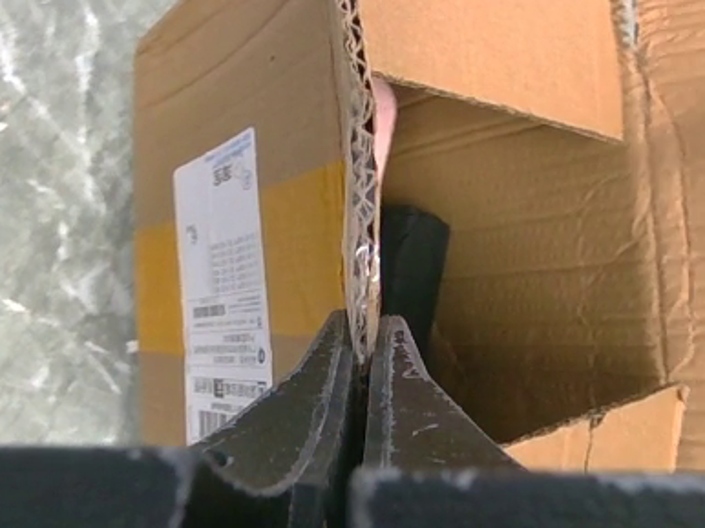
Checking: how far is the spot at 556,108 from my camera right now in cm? Depth: 25.5cm.
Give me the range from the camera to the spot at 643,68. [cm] It's 29.2cm away.
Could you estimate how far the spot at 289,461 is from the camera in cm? The camera is 7.6cm from the spot at 289,461.
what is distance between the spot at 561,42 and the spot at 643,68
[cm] It comes to 5.9cm.
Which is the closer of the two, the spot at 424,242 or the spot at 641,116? Should be the spot at 641,116.
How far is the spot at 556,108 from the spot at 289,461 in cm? roughly 21.1cm
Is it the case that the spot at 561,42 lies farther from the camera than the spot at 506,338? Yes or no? no
